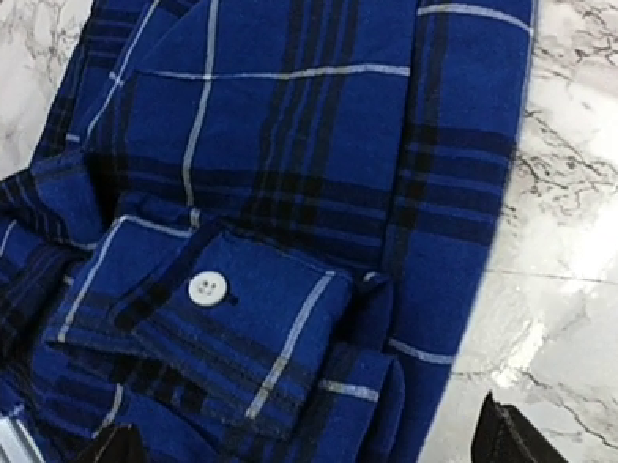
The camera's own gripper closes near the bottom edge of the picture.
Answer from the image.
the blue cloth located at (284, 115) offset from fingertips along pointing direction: 5.6 inches
